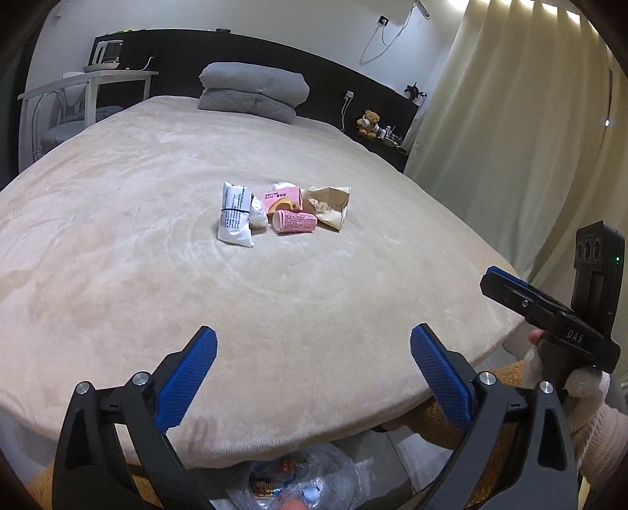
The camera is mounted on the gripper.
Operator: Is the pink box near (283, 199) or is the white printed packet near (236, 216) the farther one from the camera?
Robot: pink box
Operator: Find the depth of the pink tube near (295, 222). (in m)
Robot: 0.353
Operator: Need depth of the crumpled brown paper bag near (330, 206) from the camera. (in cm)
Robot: 41.4
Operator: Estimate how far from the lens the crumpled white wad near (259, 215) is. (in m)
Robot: 0.324
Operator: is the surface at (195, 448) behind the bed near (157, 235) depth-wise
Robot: No.
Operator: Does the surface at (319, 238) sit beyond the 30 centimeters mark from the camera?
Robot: Yes.
